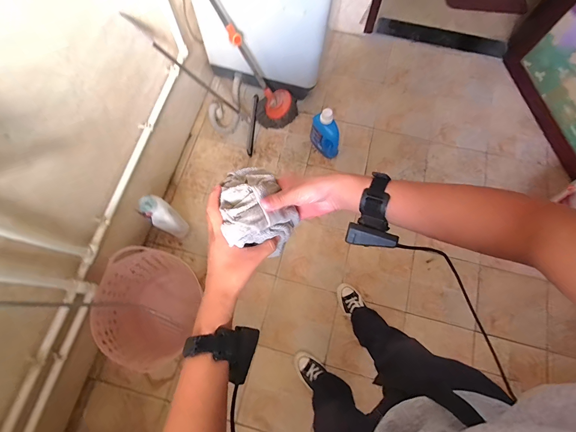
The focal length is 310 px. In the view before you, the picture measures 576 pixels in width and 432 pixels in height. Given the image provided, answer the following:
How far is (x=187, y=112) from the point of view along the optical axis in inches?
57.87

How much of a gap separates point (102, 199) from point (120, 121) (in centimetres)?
28.0

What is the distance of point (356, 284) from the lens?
1394 millimetres

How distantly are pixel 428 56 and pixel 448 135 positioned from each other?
475 mm

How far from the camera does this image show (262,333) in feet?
4.361

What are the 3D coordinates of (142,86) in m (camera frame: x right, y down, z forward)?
(-0.542, -0.481, 1.130)

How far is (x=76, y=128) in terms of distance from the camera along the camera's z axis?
898mm

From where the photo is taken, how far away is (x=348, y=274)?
1.403 m

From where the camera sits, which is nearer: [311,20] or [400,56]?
[311,20]

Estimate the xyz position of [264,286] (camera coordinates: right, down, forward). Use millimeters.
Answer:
(-107, 311, 1366)

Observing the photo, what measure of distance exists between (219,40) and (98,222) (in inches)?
38.98

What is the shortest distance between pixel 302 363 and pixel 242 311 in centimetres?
33.2

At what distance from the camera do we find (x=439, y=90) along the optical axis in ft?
5.524

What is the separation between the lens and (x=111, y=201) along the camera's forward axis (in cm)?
110.6

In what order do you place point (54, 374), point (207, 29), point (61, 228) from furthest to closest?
1. point (207, 29)
2. point (54, 374)
3. point (61, 228)

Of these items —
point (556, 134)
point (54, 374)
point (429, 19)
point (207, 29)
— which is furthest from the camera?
point (429, 19)

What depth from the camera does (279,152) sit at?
1597 millimetres

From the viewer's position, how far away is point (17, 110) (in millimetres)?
712

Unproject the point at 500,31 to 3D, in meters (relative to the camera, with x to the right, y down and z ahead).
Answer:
(1.153, -1.001, 1.659)

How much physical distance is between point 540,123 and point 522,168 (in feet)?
0.888

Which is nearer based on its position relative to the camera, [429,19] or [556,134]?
[556,134]

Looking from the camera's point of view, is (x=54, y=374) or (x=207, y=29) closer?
(x=54, y=374)

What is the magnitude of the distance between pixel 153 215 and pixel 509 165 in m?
1.730
